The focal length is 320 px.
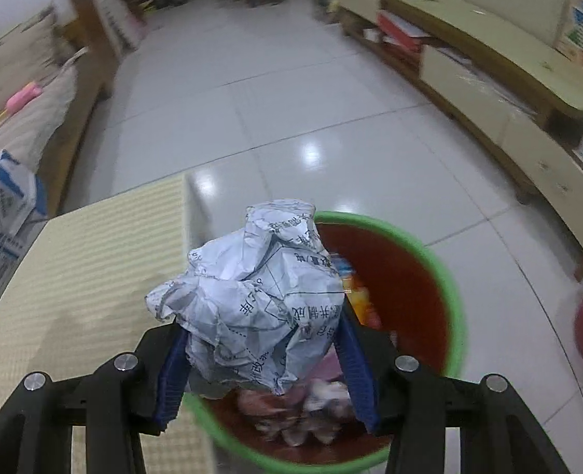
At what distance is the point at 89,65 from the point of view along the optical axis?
1333mm

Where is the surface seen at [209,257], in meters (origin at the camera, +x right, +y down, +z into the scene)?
(-0.028, 0.007, 0.109)

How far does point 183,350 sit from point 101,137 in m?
1.667

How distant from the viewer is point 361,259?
1.109 feet

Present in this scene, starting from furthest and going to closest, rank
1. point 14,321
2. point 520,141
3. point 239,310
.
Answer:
point 520,141, point 14,321, point 239,310

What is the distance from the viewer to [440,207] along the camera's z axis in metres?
0.889

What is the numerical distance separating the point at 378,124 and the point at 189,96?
951 mm

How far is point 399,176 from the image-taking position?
3.195 feet

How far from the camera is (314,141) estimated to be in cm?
111.4

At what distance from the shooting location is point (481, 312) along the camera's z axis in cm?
69.1

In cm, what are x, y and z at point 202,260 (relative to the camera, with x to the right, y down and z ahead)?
(-3.1, 0.8, 10.8)

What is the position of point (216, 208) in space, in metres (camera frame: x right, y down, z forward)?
(-0.235, -0.089, 0.982)

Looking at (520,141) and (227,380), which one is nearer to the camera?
(227,380)

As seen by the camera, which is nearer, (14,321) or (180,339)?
(180,339)

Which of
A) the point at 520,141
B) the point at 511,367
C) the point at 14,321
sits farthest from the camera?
the point at 520,141

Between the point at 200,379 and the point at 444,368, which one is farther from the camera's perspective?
the point at 444,368

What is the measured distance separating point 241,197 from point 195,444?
2.740 ft

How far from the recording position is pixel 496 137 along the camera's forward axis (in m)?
0.888

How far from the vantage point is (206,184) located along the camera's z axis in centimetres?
105.2

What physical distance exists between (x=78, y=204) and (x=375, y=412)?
1.358 meters

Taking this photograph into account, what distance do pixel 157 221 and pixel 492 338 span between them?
2.521 ft

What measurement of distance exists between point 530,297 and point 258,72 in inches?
61.27

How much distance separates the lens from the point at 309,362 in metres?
0.100
